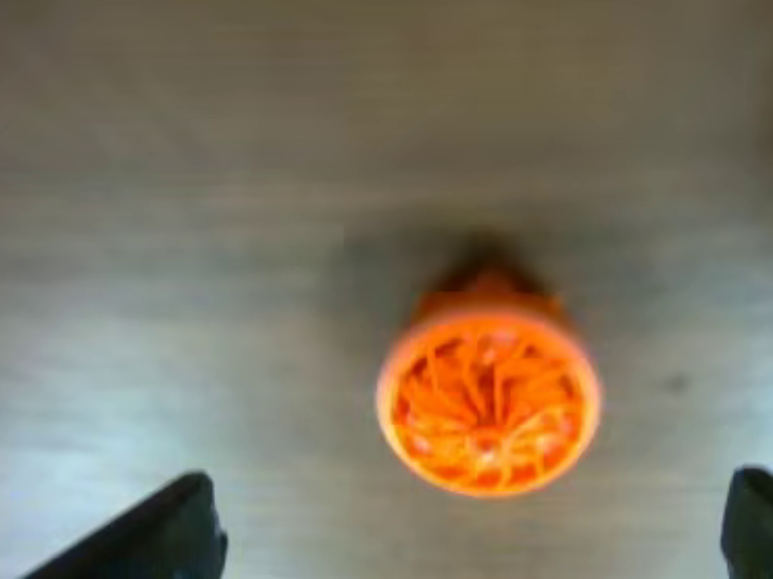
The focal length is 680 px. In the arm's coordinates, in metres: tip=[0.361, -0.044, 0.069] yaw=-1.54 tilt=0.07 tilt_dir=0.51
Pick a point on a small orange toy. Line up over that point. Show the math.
Small orange toy: at (488, 398)
Going straight down, the gripper lands at: (484, 323)
Offset right in the picture ≈ 0.001 m
Offset up in the picture ≈ -0.017 m
Picture right, in the arm's axes = (cos(yaw), sin(yaw)) = (cos(-1.54), sin(-1.54)) = (0.031, -1.000)
Picture up, in the arm's axes = (-sin(yaw), cos(yaw)) = (1.000, 0.031)
Move = offset right × picture right + offset up × picture up = 0.001 × (0.031, -1.000) + (-0.017) × (1.000, 0.031) = (-0.017, -0.002) m
New position = tip + move = (0.361, -0.044) + (-0.017, -0.002) = (0.344, -0.046) m
Length of the move = √((-0.017)² + (-0.002)²) = 0.017 m
Lined up already (within 0.02 m)? 0.017 < 0.02, so yes
